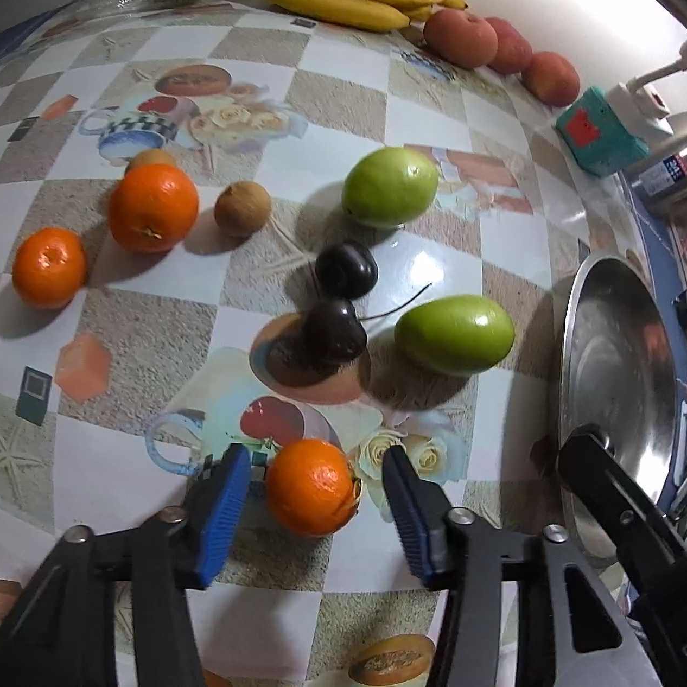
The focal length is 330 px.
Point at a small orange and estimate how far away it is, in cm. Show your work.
Pixel: (311, 486)
Endpoints: (269, 510), (351, 467)
Apparent size = √((351 − 269)² + (510 − 467)²) = 93 px
Actual size ≈ 3.3 cm
Distance = focal length × actual size ÷ apparent size = 330 × 3.3 ÷ 93 = 11.7 cm
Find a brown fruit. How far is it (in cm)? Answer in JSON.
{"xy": [242, 208], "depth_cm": 12.6}
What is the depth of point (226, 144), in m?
0.151
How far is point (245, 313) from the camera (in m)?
0.142
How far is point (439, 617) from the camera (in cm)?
13.8
